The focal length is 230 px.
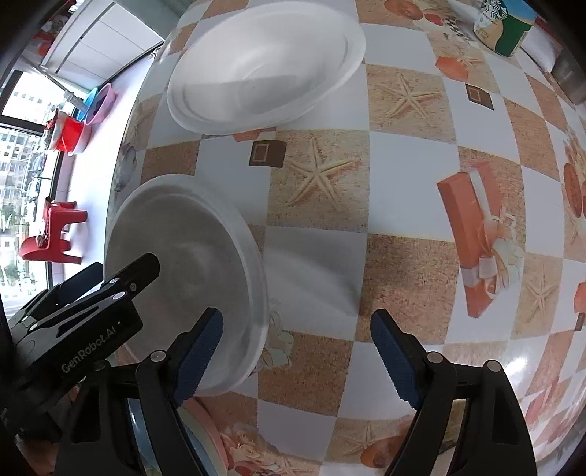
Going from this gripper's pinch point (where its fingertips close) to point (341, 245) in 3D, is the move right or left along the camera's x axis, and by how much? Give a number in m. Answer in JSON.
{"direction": "right", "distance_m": 0.029}

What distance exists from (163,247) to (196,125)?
3.89 inches

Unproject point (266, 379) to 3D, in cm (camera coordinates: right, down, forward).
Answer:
(-2.4, 10.6, 16.2)

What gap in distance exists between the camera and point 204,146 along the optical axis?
17.5 cm

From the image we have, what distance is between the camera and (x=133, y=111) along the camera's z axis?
0.20 meters

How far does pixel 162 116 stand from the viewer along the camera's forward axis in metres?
0.19

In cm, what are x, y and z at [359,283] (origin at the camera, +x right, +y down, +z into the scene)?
(4.2, 2.3, 14.3)

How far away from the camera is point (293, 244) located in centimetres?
15.4

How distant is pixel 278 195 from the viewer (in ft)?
0.51

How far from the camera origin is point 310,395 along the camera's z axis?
0.502ft

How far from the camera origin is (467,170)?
11.6cm

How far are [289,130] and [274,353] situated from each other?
0.17 m

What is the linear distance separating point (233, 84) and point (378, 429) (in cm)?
32.4

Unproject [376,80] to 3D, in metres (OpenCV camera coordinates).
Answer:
(0.063, -0.131, 0.131)

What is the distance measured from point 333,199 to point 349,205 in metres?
0.01

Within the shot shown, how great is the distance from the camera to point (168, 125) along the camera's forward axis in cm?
18.5

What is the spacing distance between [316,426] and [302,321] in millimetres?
104

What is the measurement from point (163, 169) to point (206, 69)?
106 mm

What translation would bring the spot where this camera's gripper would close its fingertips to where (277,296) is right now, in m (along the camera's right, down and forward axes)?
(-0.014, -0.003, 0.028)

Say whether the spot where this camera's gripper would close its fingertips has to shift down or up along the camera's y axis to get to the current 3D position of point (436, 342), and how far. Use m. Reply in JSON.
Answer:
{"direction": "down", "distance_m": 0.029}

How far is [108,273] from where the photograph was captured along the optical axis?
5.73 inches

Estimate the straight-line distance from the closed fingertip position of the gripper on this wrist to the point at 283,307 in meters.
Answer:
0.03
